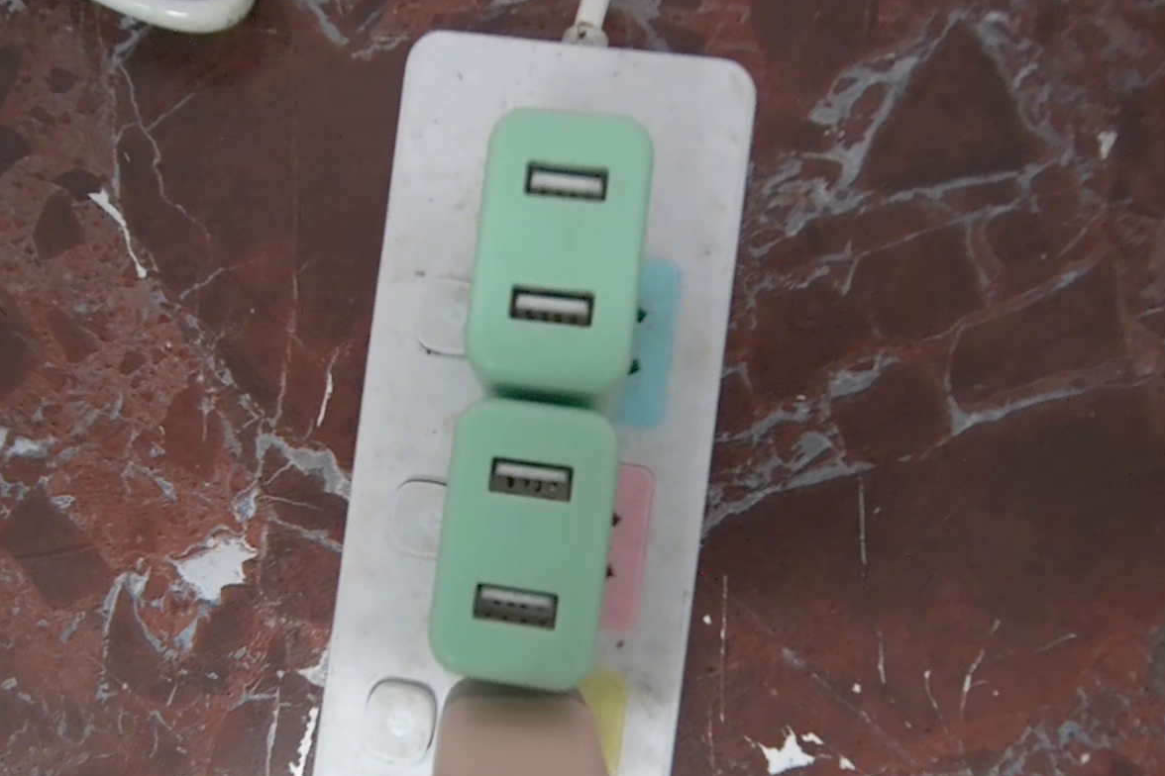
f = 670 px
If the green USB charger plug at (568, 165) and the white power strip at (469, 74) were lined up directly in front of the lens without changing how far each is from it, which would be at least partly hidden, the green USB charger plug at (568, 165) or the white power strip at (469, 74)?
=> the white power strip
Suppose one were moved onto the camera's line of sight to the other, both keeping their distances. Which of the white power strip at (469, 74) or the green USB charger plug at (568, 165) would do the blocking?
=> the green USB charger plug
